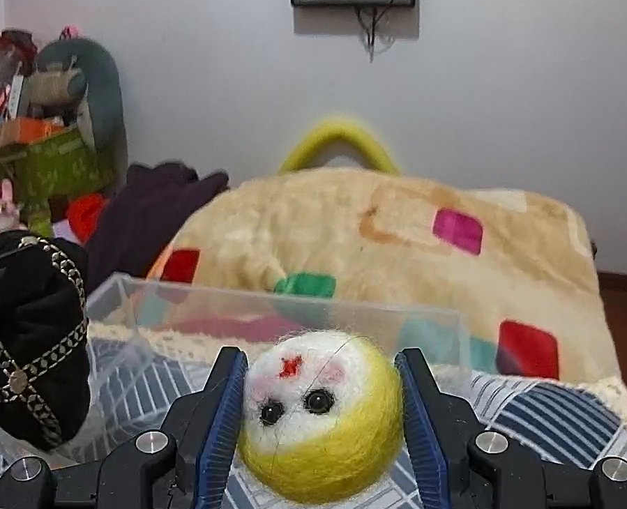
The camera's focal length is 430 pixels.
(1) Relative to the spot at pixel (547,505), how far back does the spot at pixel (359,220) sit?
Solution: 62.7 centimeters.
(2) Which object has the greater depth, the spot at pixel (209,33) or the spot at pixel (97,275)?
Solution: The spot at pixel (209,33).
(3) I want to know how far the spot at pixel (172,150) is from the camera.
Solution: 165.9 centimeters.
(4) Determine whether the spot at pixel (547,61) is positioned at a distance of less than 200 centimeters from the camera.
Solution: Yes.
(5) What is the Euclidean distance between the spot at pixel (97,275) and the spot at pixel (359,220)?
Solution: 45.9 centimeters.
(6) How far off is the spot at pixel (547,505) from the spot at pixel (231,154)?
Solution: 165.6 centimeters.
(7) So how far away from us is the spot at pixel (231,154) in this picture?
Solution: 161.5 centimeters.
